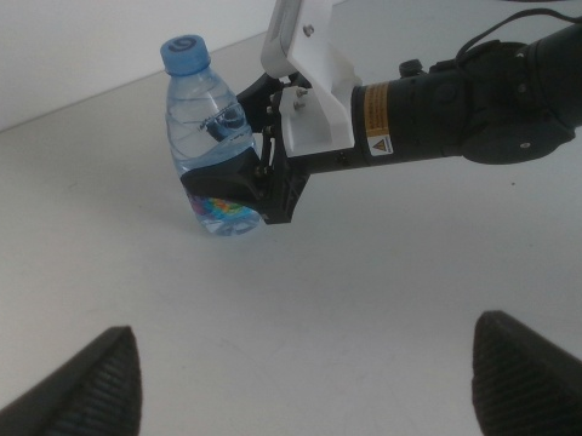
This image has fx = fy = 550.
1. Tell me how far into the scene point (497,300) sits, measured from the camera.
16.7 in
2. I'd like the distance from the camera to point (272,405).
15.2 in
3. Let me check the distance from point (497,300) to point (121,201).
13.4 in
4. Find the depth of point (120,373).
4.2 in
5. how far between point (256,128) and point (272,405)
8.0 in
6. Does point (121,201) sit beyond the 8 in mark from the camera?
yes
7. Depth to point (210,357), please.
16.2 in
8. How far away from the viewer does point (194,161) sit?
16.2 in
